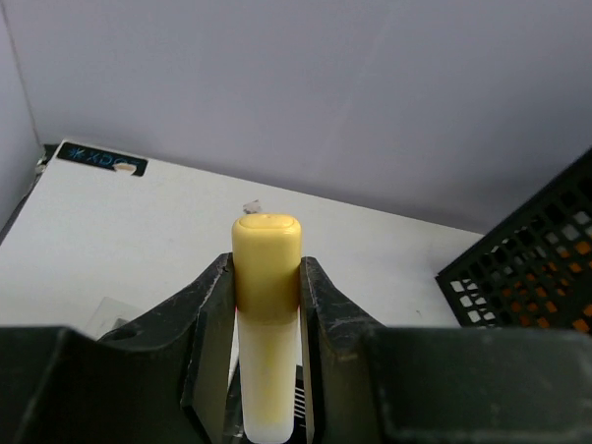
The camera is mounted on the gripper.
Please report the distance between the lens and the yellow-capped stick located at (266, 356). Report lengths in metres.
0.146 m
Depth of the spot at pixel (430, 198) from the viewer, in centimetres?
62.9 cm
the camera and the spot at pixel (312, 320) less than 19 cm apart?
yep
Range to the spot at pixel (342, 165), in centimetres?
56.6 cm
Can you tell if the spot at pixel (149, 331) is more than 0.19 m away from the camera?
nope
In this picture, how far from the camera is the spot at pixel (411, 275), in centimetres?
55.9 cm
